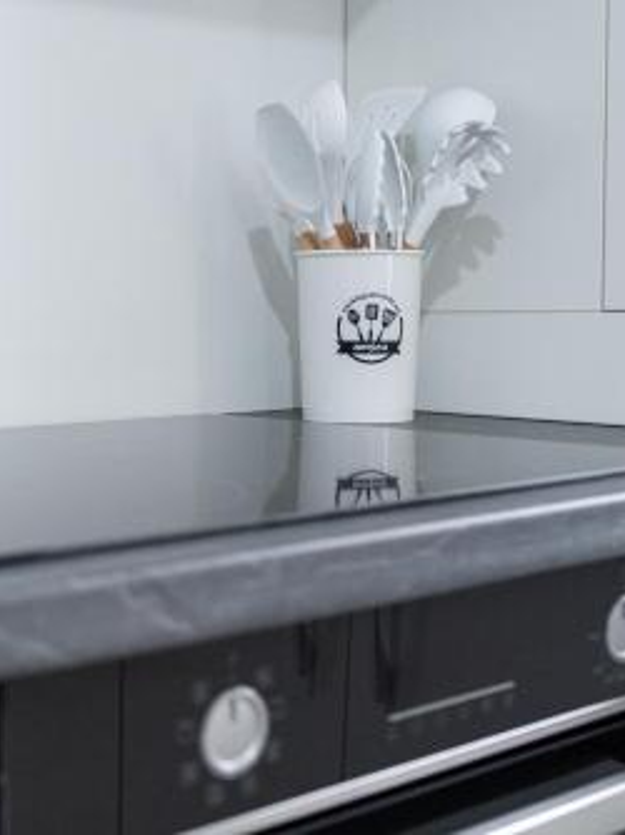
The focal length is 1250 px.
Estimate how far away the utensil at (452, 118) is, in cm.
121.2
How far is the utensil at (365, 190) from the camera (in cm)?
116.2
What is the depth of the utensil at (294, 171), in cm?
120.5
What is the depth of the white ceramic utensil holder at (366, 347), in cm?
118.3
